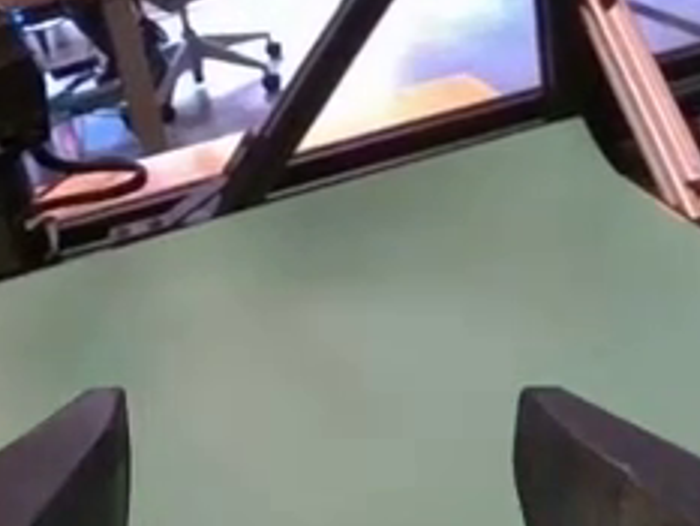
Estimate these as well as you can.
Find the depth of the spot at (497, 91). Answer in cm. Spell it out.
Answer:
sixty-nine centimetres
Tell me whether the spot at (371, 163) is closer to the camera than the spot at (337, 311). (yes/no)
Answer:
no
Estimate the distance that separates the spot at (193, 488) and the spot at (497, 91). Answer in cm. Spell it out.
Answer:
forty-one centimetres
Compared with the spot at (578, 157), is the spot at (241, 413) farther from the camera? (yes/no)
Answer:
no
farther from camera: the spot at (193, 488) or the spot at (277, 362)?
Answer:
the spot at (277, 362)
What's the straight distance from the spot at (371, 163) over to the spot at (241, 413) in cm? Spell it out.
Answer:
twenty-five centimetres
